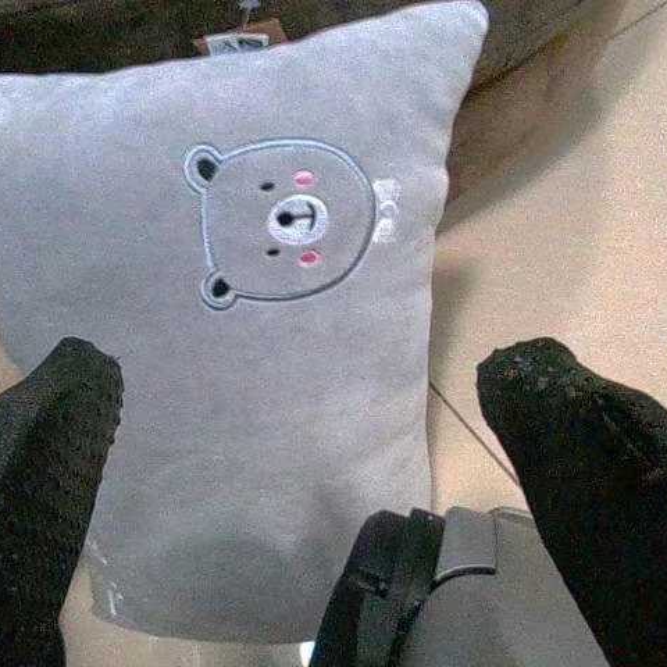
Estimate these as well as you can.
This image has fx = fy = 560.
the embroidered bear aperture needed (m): 0.077
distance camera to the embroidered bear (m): 0.232
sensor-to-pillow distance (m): 0.227
